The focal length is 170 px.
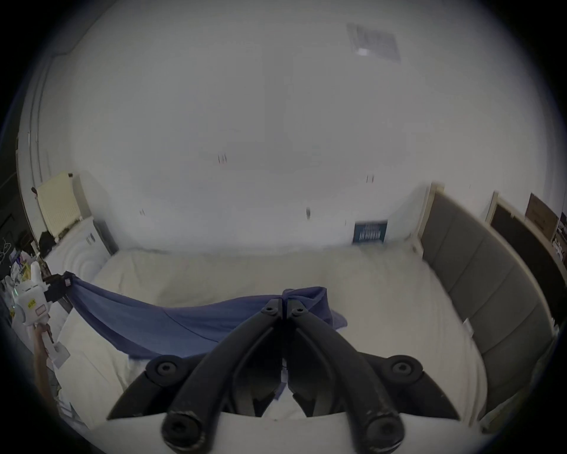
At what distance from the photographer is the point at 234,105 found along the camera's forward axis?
512mm

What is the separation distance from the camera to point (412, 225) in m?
0.708

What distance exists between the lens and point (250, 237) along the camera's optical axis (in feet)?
2.664

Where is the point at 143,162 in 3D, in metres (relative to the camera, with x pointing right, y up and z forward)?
(-0.728, 0.335, 0.630)

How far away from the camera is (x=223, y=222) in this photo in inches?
30.64

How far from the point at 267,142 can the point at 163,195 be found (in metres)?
0.599

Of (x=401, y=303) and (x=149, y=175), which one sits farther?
(x=149, y=175)

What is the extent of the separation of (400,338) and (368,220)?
0.527 m

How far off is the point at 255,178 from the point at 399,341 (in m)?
0.770

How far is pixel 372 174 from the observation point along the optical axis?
613mm

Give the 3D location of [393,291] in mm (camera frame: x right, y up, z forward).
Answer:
(395, -233, 493)

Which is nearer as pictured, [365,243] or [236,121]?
[236,121]

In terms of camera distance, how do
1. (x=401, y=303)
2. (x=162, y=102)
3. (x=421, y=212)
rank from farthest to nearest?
(x=421, y=212) > (x=162, y=102) > (x=401, y=303)

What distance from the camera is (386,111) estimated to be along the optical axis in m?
0.472

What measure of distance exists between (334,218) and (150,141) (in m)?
0.963

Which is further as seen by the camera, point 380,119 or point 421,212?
point 421,212

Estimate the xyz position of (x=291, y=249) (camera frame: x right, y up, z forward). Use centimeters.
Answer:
(4.0, -10.8, 79.1)

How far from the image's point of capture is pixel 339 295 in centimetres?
53.3

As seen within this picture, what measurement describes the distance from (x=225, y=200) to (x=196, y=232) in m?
0.272

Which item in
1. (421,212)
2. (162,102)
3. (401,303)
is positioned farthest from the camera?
(421,212)

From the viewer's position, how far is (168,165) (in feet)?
2.100

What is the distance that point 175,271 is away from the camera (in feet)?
2.287

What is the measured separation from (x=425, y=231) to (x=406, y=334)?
19.53 inches
